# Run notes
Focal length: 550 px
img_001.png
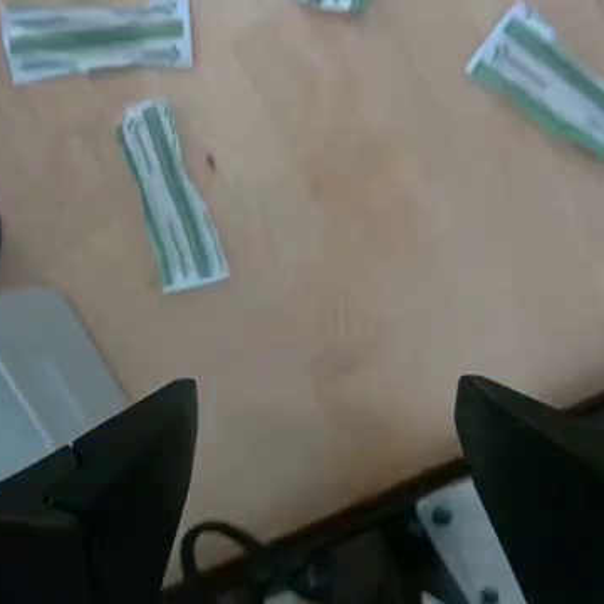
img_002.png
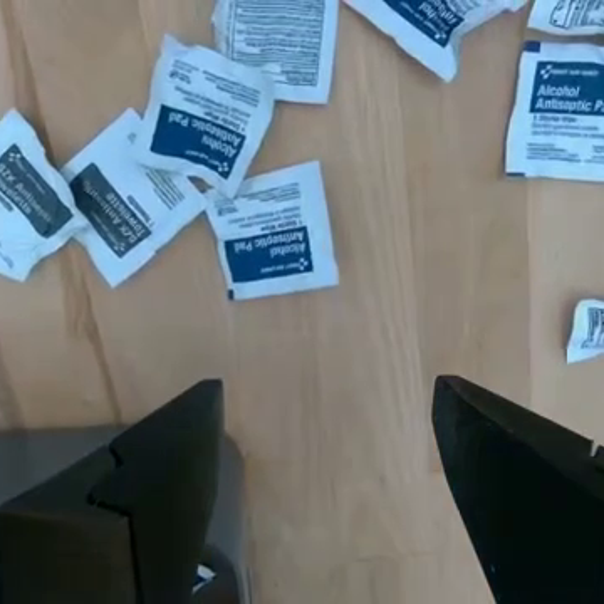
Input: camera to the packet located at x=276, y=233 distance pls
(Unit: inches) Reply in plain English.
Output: It's about 8.7 inches away.
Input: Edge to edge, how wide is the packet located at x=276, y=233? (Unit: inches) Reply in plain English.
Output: I'd say 1.8 inches.
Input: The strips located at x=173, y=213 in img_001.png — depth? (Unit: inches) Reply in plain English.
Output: 10.2 inches or so.
